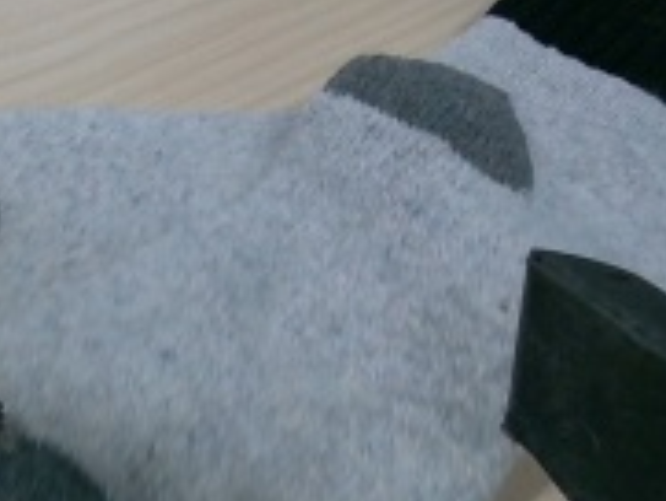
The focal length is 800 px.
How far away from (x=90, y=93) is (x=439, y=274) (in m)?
0.118

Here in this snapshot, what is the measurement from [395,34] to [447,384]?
6.13 inches

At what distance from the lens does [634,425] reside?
3.25 inches

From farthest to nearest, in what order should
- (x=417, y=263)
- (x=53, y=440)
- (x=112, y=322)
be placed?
1. (x=417, y=263)
2. (x=112, y=322)
3. (x=53, y=440)

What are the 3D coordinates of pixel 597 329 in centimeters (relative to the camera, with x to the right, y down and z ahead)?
(2.6, 0.8, 8.8)

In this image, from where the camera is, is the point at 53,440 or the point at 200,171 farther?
the point at 200,171

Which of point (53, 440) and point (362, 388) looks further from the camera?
point (362, 388)

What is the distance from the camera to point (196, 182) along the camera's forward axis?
20.7cm

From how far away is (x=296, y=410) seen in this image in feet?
0.547

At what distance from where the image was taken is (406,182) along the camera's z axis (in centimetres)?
20.9

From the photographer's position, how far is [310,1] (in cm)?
29.5

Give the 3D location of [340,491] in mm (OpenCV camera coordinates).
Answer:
(1, 47, 160)

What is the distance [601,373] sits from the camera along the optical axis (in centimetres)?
8.7

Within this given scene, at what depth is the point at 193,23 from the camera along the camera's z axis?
10.61 inches

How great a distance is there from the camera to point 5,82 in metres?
0.229

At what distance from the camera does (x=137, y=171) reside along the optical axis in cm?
20.5

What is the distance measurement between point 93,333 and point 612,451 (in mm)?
113

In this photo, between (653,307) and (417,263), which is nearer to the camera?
(653,307)

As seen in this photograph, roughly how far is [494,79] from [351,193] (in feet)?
0.305

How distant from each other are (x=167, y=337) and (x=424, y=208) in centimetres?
7.4

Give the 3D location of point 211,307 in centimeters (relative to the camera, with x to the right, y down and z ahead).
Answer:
(-2.8, 1.3, 17.8)

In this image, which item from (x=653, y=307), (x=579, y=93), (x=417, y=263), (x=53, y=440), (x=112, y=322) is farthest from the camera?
(x=579, y=93)
